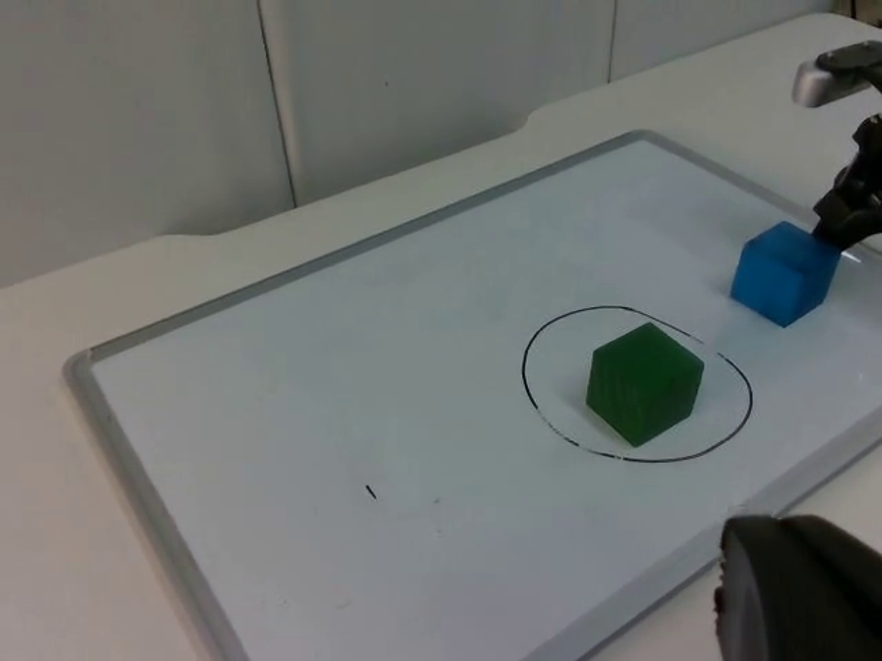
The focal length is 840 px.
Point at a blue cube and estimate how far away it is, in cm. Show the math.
Pixel: (786, 271)
Opposite edges: (743, 250), (825, 296)
Span in pixels = sqrt((825 - 743)**2 + (296 - 250)**2) = 94 px
Real span ~ 7.1 cm
Depth = focal length * real span / span in pixels = 840 * 7.1 / 94 = 63.4 cm
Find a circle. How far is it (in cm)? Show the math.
Pixel: (556, 379)
Opposite edges: (528, 344), (736, 433)
Span in pixels = sqrt((736 - 528)**2 + (433 - 344)**2) = 226 px
Real span ~ 15.2 cm
Depth = focal length * real span / span in pixels = 840 * 15.2 / 226 = 56.5 cm
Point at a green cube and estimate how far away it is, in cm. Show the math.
Pixel: (644, 382)
Opposite edges: (603, 345), (684, 419)
Span in pixels = sqrt((684 - 603)**2 + (419 - 345)**2) = 110 px
Real span ~ 7.1 cm
Depth = focal length * real span / span in pixels = 840 * 7.1 / 110 = 54.2 cm
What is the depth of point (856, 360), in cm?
58.3
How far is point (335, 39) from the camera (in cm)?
72.7
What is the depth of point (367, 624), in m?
0.44
